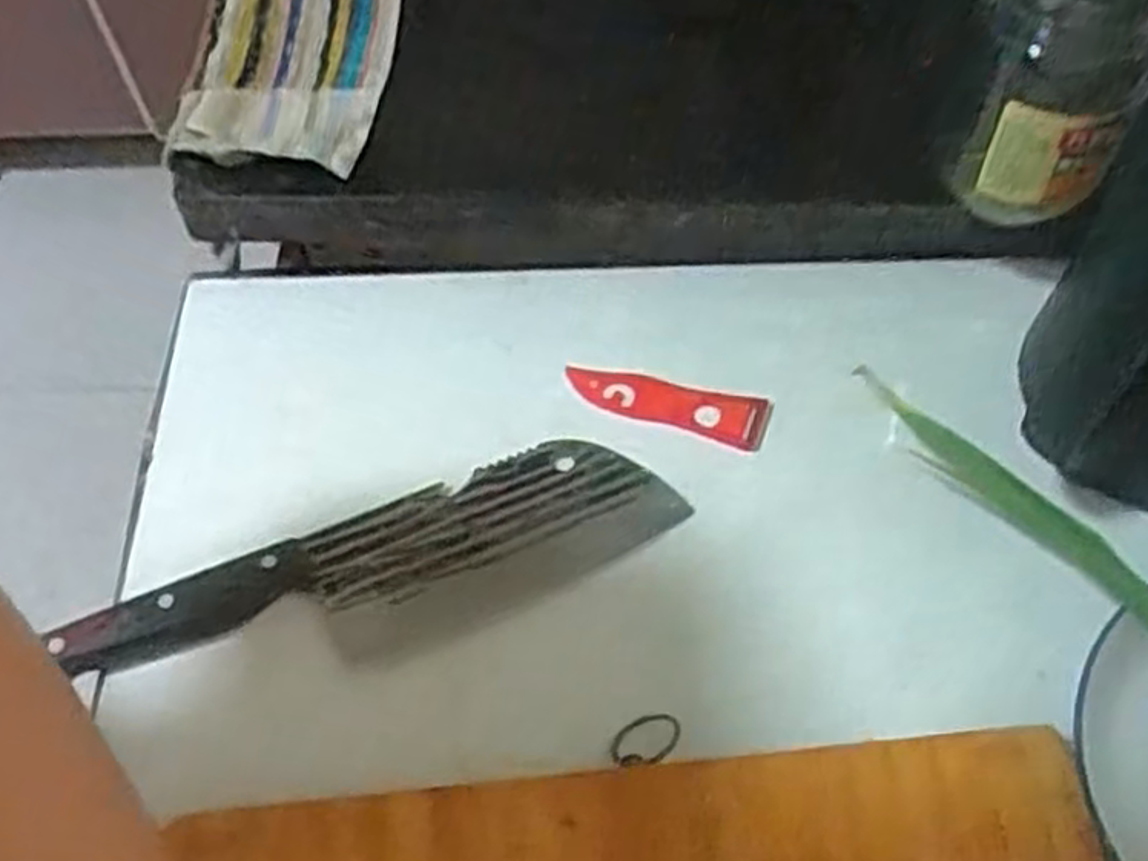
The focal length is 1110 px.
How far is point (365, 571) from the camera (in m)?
0.510
